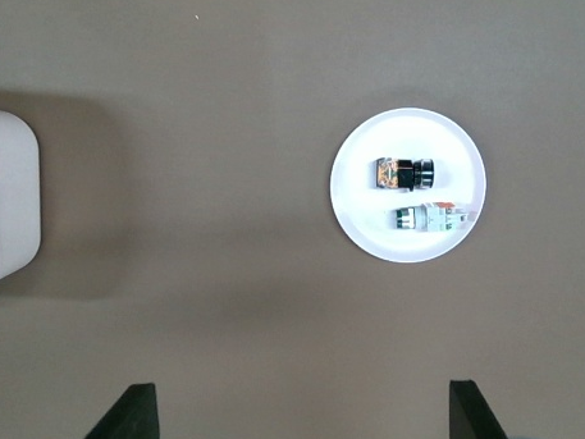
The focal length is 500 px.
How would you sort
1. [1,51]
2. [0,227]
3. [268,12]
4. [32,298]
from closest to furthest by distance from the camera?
[0,227]
[268,12]
[1,51]
[32,298]

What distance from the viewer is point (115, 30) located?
0.604 metres

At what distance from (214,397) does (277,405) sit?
8.3 centimetres

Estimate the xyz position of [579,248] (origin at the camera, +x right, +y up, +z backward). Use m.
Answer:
(0.357, -0.037, -0.587)

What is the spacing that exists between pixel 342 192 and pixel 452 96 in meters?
0.175

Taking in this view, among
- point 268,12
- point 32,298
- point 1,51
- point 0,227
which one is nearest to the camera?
point 0,227

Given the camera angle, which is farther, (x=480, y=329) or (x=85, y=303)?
(x=85, y=303)

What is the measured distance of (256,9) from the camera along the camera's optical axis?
583mm

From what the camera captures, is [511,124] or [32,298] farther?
[32,298]

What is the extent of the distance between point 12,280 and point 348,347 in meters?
0.442

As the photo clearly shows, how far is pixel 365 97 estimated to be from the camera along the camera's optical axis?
23.10 inches

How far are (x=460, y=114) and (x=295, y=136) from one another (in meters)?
0.201

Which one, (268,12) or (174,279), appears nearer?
(268,12)

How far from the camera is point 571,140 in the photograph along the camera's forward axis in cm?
56.8

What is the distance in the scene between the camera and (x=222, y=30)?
591 mm

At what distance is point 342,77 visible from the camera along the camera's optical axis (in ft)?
1.922

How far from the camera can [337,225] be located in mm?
614

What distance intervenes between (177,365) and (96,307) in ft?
0.419

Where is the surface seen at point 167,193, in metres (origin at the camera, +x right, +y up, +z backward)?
(-0.154, 0.032, -0.629)

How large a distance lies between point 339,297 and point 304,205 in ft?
0.413

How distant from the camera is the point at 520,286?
0.602m

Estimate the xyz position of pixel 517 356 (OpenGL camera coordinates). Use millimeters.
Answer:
(290, -177, -617)

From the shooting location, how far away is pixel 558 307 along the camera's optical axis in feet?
1.973
